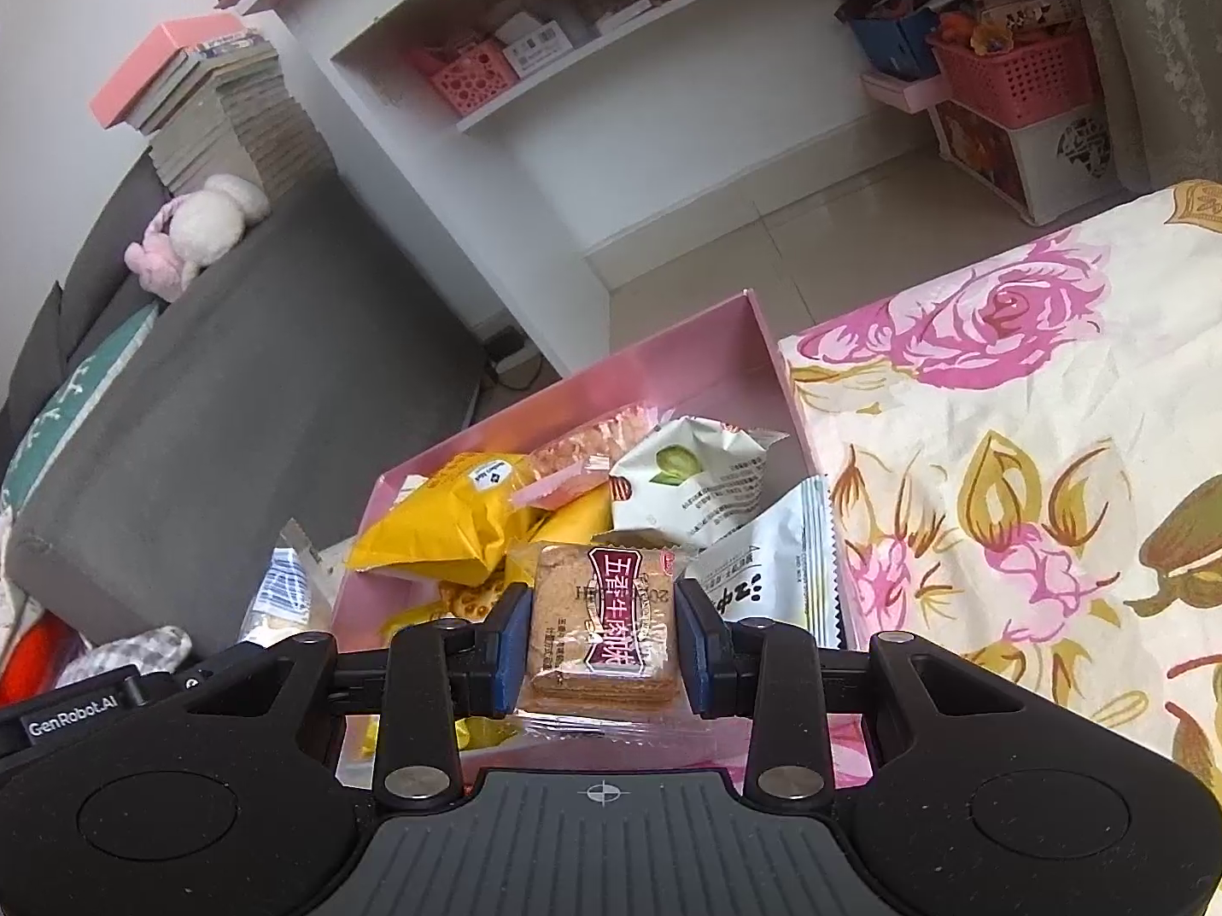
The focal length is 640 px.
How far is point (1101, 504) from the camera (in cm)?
17.7
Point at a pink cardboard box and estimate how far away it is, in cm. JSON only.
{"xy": [175, 35], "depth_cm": 61.5}
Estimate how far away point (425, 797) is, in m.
0.05
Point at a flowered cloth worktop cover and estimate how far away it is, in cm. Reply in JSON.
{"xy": [1048, 435], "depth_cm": 20.6}
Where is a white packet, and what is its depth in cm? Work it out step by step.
Pixel: (687, 486)
Opposite edges: (612, 470), (759, 496)
Span in pixels = sqrt((759 - 612)^2 + (496 - 470)^2) = 149 px
Physical span: about 5.5 cm
Distance = focal length * physical span / span in pixels = 640 * 5.5 / 149 = 23.6 cm
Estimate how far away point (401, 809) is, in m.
0.05
